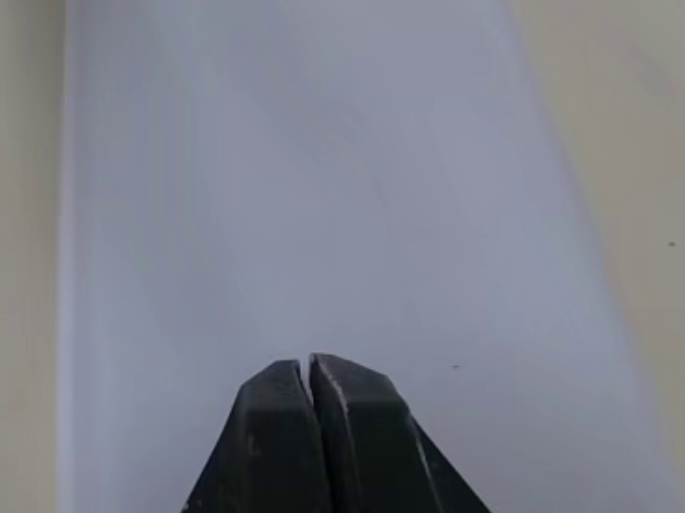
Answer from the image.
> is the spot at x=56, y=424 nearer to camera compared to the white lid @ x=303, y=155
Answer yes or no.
Yes.
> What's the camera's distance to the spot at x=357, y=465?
6.8 centimeters.
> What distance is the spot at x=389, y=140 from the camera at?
12.6 centimeters.
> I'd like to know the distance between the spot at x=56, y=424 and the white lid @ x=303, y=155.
5.7 centimeters.
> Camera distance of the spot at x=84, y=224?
11.7 centimeters.
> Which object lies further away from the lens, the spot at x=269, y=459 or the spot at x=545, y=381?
The spot at x=545, y=381.
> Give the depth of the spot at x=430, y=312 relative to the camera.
11.3 centimeters.
